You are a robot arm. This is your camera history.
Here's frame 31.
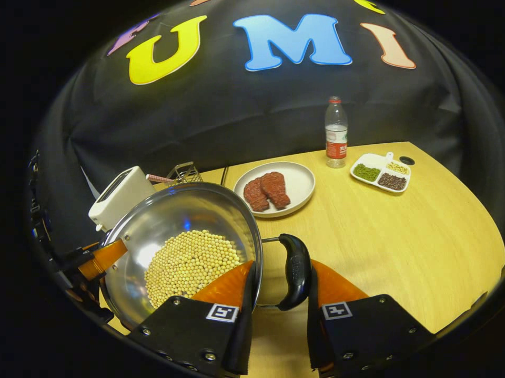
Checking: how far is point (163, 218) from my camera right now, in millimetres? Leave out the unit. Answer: 251
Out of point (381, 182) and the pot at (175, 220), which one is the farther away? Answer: point (381, 182)
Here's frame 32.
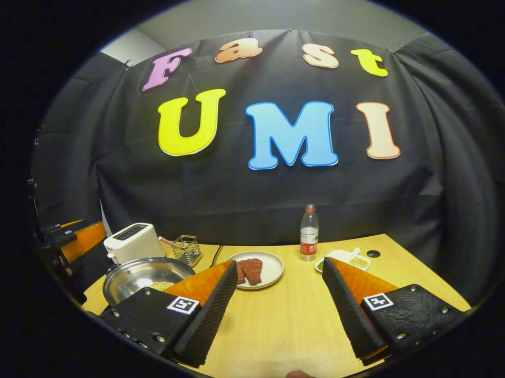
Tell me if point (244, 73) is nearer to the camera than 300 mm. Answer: No
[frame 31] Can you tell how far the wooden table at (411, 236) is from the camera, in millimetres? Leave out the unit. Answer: 199
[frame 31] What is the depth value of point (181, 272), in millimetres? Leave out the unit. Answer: 187
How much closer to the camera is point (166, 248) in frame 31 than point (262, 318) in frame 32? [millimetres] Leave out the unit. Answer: 62
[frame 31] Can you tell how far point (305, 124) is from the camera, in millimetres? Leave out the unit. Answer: 483
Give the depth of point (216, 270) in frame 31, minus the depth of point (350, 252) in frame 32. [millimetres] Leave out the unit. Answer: -324
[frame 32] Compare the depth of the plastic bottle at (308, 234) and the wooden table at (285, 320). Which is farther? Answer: plastic bottle
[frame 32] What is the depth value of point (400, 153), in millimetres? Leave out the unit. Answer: 500
